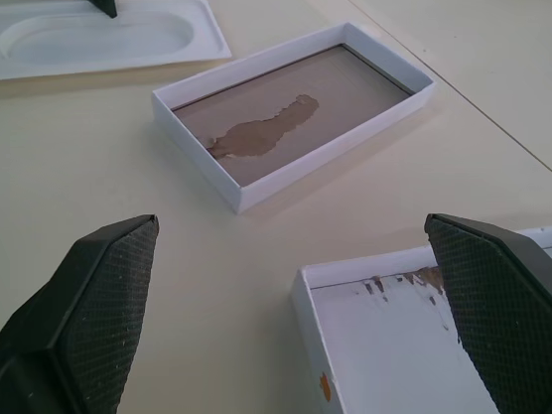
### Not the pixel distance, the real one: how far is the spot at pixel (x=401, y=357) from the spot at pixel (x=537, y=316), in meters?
Looks like 0.129 meters.

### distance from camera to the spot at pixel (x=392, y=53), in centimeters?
It's 31.2 centimeters away.

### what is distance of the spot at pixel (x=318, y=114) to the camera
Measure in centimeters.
Looks like 27.8 centimeters.

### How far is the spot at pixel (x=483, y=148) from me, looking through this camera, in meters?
It's about 0.287 meters away.

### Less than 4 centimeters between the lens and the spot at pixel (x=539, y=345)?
No

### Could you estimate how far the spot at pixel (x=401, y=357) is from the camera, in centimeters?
It's 18.2 centimeters away.

